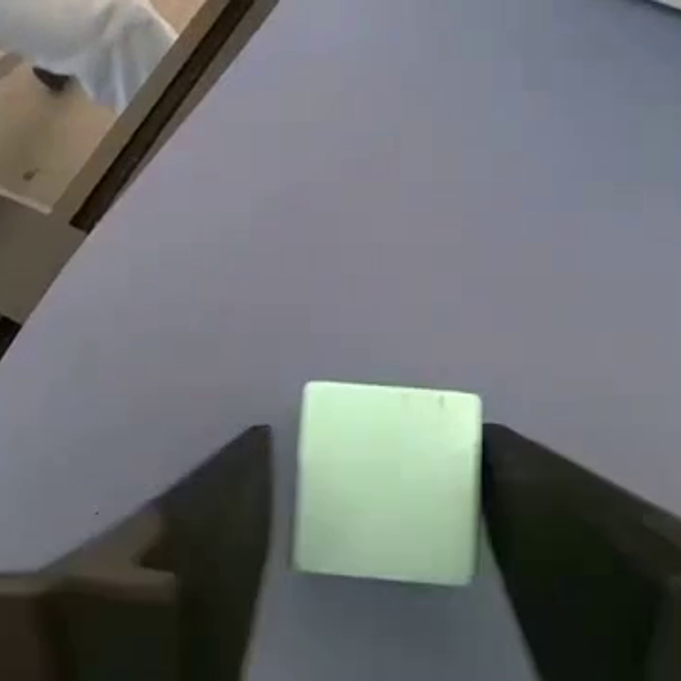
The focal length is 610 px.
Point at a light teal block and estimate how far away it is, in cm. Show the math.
Pixel: (392, 437)
Opposite edges: (382, 578), (395, 389)
Size in the image = sqrt((395 - 382)^2 + (578 - 389)^2) = 189 px
True size ≈ 3.0 cm
Depth = focal length * true size / size in the image = 610 * 3.0 / 189 = 9.7 cm
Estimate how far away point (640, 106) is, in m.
0.153
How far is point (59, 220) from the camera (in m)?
0.144
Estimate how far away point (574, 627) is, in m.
0.073
